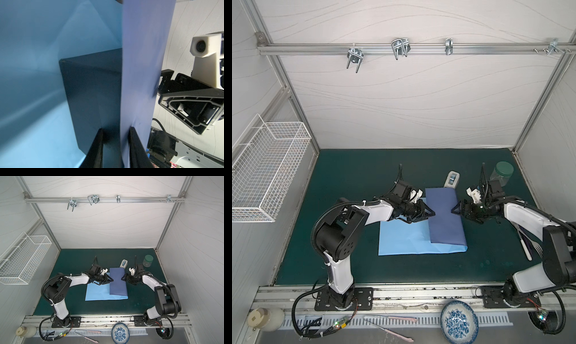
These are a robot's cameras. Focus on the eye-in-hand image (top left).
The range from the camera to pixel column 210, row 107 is 13.4 cm.
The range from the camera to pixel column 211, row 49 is 13.3 cm.
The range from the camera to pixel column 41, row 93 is 8.7 cm.
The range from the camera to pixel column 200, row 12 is 39.3 cm.
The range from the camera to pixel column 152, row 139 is 38.4 cm.
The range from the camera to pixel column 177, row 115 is 15.6 cm.
